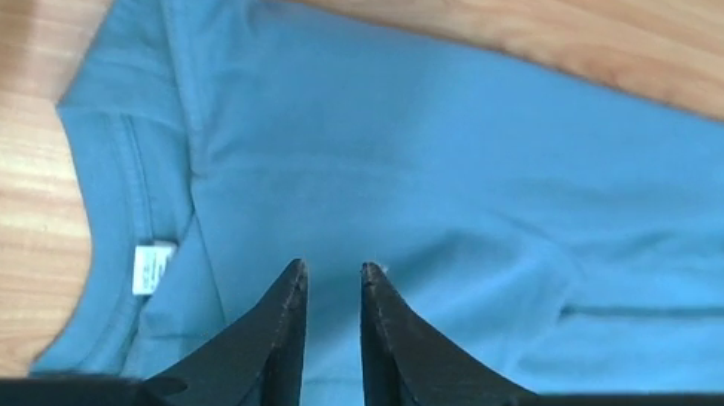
Can you say whether moving the gripper left would take it away from the white label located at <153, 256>? Answer in JSON.
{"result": false}
Along the horizontal axis, is the fabric located at <599, 238> right of the end effector? Answer in JSON.
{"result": true}
